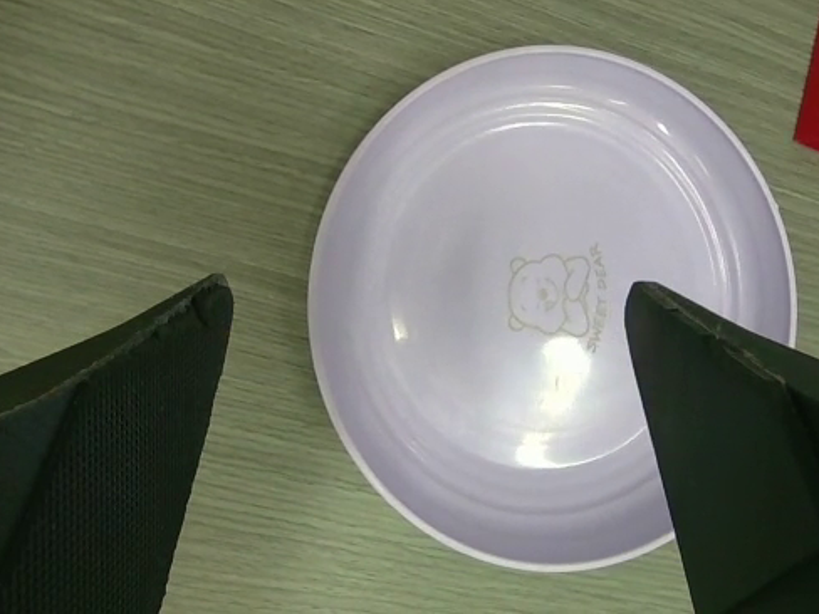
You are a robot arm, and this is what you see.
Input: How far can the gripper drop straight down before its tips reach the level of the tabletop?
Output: 11.2 cm
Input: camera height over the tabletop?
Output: 26.0 cm
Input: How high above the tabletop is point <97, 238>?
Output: 0.0 cm
